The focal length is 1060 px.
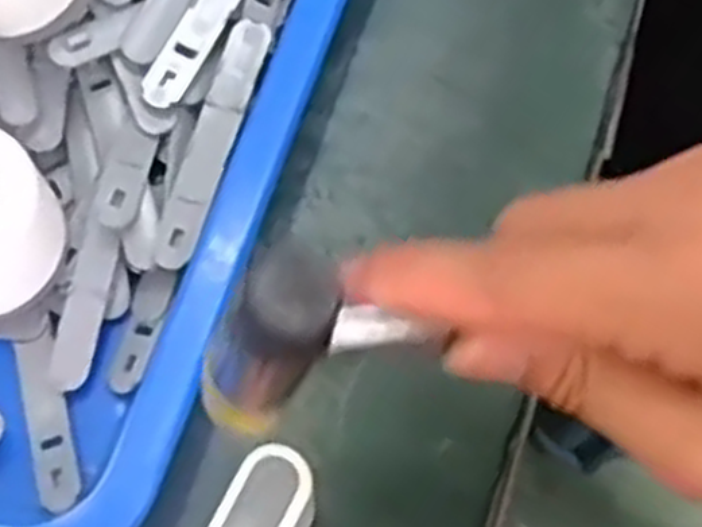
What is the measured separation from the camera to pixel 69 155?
38.8cm

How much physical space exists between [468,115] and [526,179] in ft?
0.12

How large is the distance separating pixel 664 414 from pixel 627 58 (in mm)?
208

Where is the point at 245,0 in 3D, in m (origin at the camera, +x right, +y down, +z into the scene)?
(-0.039, -0.097, 0.382)

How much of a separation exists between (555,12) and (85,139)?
193 mm

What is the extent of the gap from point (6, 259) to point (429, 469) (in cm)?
15.5

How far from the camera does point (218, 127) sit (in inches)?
14.45

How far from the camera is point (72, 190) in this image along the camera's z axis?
38.4 centimetres

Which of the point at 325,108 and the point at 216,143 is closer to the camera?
the point at 216,143

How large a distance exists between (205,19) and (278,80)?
0.115 feet

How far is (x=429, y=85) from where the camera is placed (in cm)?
41.7

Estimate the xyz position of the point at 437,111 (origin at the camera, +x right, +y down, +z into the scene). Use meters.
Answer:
(0.033, -0.059, 0.412)

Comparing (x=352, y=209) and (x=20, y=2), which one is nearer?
(x=20, y=2)

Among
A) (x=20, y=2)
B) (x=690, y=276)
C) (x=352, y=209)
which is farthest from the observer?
(x=352, y=209)

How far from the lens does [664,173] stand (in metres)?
0.26

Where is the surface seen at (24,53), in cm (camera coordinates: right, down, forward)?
(-12.2, -7.8, 37.9)

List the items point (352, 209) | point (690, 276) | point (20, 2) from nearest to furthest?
point (690, 276) < point (20, 2) < point (352, 209)

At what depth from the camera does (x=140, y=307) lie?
0.37 meters

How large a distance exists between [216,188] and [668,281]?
172 mm

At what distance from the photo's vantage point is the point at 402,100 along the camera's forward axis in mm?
414

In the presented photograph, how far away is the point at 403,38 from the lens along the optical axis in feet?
1.39

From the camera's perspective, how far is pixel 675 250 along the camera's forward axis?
9.41 inches

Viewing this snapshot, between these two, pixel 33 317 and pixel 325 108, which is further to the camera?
pixel 325 108
